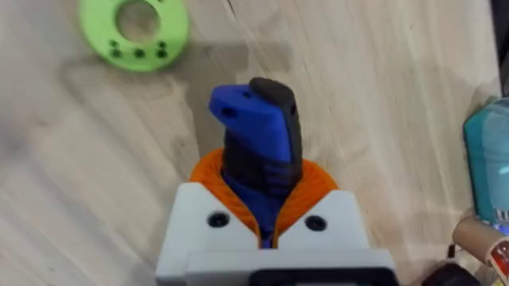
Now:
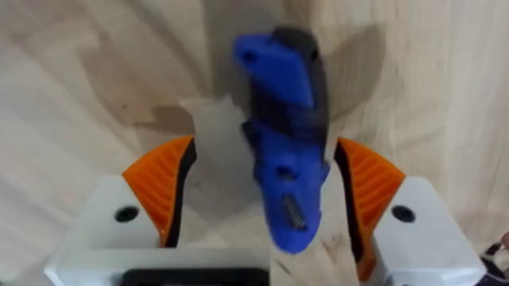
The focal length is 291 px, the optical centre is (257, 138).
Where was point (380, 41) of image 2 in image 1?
[317, 94]
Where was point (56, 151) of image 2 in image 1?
[133, 181]
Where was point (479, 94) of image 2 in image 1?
[381, 119]
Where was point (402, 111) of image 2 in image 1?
[342, 134]
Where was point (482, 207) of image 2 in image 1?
[423, 207]
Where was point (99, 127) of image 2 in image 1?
[163, 160]
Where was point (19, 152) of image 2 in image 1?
[109, 184]
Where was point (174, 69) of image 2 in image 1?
[211, 118]
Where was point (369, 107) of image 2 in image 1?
[321, 133]
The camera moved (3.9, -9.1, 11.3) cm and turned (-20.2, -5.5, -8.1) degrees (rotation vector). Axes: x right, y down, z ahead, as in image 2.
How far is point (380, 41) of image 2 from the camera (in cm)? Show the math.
In image 1: (317, 94)
Lens distortion: small
With the camera's turn undone = (317, 94) rotated by (20.2, 5.5, 8.1) degrees = (371, -12)
Disparity in y = -12 − 41 = -53 px
Pixels from centre = -12 − 138 = -150 px
Depth = (focal length × move down − pixels from centre × move ahead) ÷ disparity = (291 × (-9.1) − (-150) × 11.3) ÷ (-53) = (-2648.1 − (-1695)) ÷ (-53) = -953.1 ÷ (-53) = 18.0 cm
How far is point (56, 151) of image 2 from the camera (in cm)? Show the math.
In image 1: (133, 181)
Lens distortion: small
With the camera's turn undone = (133, 181) rotated by (20.2, 5.5, 8.1) degrees = (165, 62)
Disparity in x = 165 − 56 = 109 px
Pixels from centre = 165 − 257 = -92 px
Depth = (focal length × move right − pixels from centre × move ahead) ÷ disparity = (291 × 3.9 − (-92) × 11.3) ÷ 109 = (1134.9 − (-1039.6)) ÷ 109 = 2174.5 ÷ 109 = 19.9 cm
